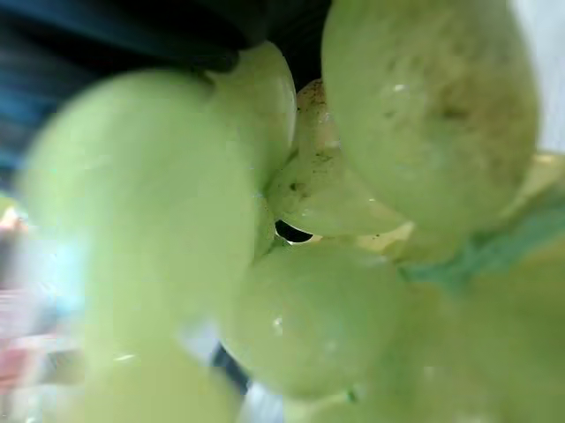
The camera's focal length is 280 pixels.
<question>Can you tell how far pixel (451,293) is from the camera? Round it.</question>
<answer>Looks like 3 inches.</answer>
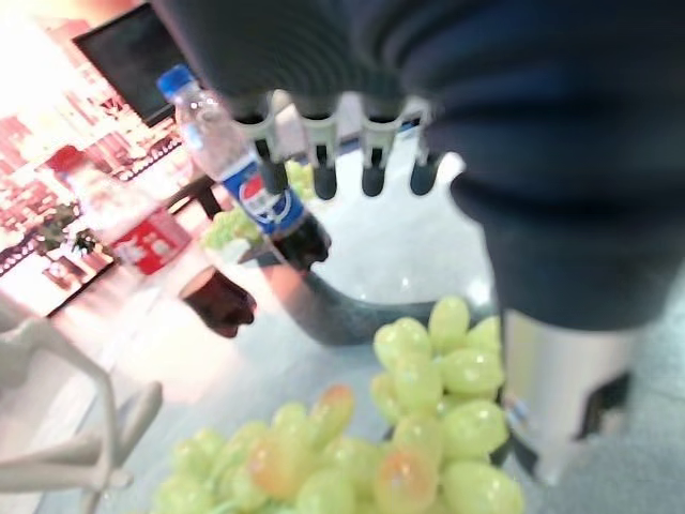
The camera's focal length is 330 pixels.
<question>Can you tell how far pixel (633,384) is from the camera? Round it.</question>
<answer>Looks like 6 inches.</answer>
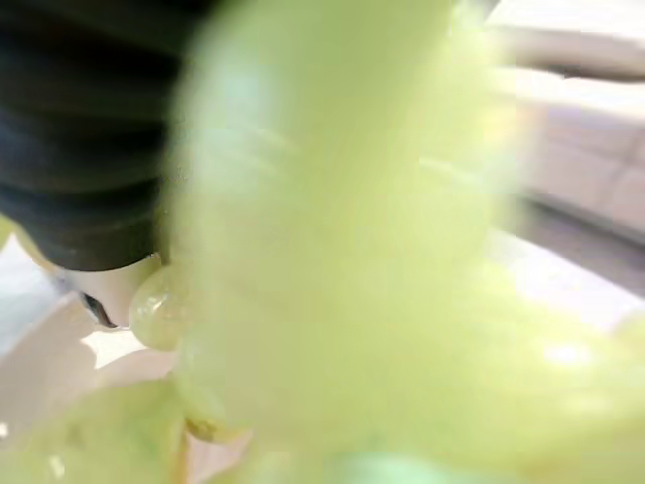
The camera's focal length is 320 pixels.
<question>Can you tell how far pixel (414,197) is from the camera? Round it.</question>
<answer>Looks like 2 inches.</answer>
